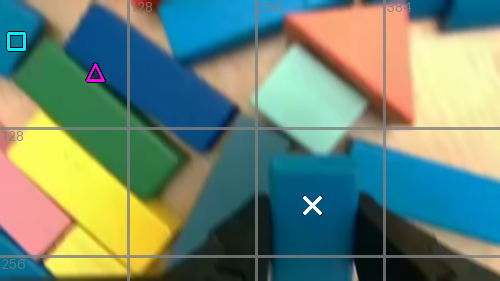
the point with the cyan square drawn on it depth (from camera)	152 millimeters
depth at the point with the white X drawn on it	92 millimeters
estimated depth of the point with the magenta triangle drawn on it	149 millimeters
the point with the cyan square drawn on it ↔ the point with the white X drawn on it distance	140 millimeters
